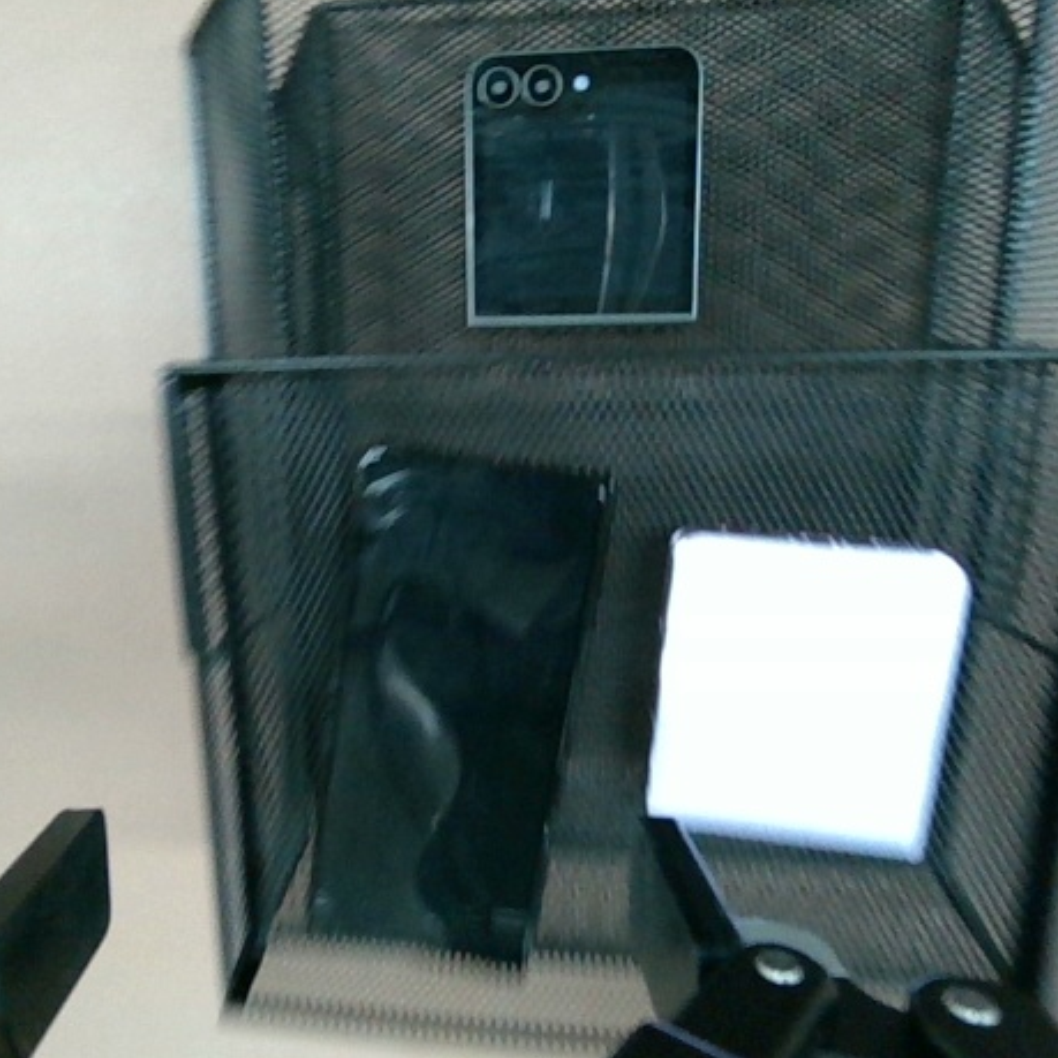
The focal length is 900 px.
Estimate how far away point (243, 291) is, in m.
0.28
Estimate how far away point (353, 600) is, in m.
0.26
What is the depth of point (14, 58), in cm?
37.5
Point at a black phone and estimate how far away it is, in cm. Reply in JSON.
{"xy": [582, 139], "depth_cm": 27.4}
